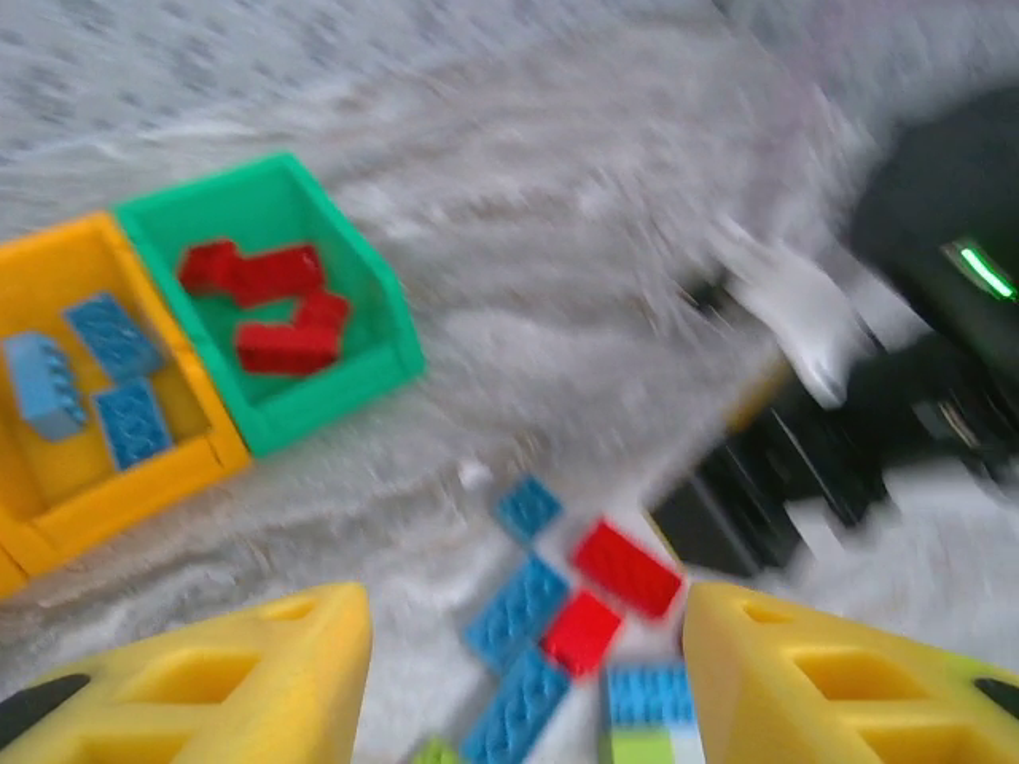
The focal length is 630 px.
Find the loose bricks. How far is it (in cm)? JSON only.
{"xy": [588, 607], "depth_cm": 34.7}
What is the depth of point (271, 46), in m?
0.561
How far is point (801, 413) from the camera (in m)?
0.233
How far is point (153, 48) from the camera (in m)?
0.510
